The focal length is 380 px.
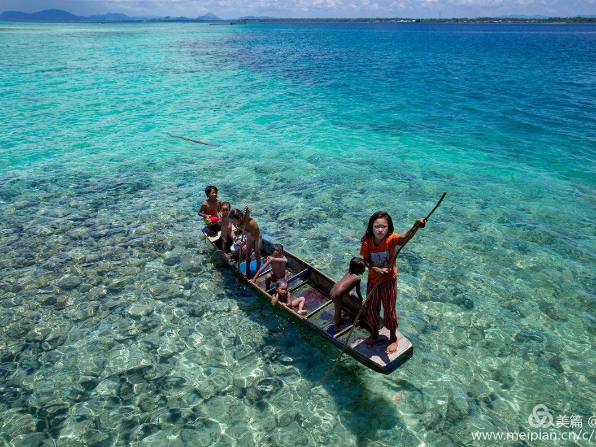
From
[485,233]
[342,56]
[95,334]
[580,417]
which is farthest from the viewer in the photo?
[342,56]

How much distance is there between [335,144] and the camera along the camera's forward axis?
904 inches

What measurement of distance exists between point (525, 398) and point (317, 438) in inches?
168

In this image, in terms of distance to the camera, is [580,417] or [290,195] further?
[290,195]

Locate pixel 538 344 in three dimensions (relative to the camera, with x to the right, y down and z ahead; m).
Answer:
(5.62, 2.83, 8.72)

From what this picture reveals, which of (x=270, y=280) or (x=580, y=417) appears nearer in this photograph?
(x=580, y=417)

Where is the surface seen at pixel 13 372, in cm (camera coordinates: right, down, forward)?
(-598, 312, 823)

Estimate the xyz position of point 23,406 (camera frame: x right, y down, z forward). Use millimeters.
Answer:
(-5286, 3518, 7545)

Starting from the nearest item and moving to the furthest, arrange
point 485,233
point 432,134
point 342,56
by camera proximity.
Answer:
1. point 485,233
2. point 432,134
3. point 342,56

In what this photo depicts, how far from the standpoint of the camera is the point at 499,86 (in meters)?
38.9

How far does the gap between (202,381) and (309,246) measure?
5895mm

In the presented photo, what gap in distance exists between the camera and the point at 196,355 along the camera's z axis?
8.65 m

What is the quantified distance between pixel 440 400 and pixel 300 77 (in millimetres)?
44096

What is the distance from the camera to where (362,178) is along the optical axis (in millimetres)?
18058

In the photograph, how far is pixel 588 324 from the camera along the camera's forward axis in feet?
30.4

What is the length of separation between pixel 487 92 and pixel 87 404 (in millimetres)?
39956

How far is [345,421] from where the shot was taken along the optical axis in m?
7.22

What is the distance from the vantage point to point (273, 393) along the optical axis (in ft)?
25.6

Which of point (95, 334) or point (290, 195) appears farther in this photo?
point (290, 195)

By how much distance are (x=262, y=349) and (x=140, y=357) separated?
2673mm

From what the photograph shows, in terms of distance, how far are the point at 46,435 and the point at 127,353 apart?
6.61 ft

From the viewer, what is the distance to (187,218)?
14.6m

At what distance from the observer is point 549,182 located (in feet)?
57.6
